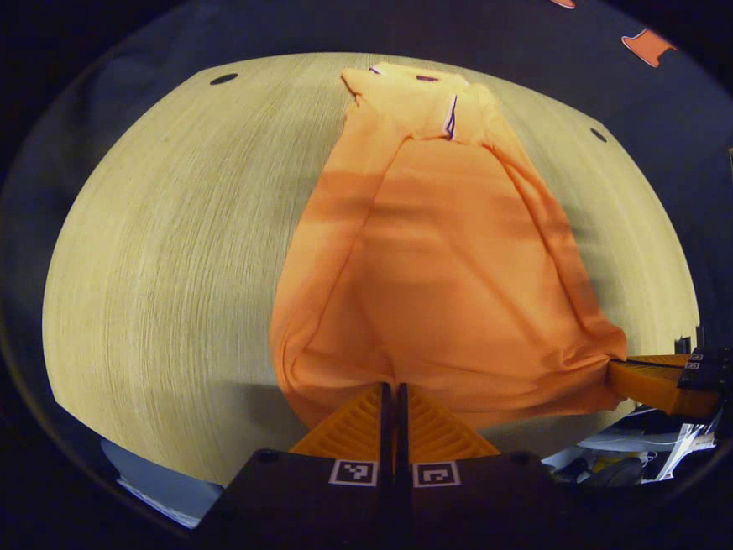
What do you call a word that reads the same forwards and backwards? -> A palindrome
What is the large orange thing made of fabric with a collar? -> A shirt
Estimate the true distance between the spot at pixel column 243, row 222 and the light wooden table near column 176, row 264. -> ~7.3 cm
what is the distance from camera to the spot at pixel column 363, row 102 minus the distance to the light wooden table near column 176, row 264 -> ~10.6 cm
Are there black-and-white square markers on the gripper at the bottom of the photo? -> Yes, there are two square markers on the gripper at the bottom.
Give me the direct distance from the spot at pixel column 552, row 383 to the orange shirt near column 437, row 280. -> ~13.8 cm
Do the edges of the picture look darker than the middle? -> Yes, much darker
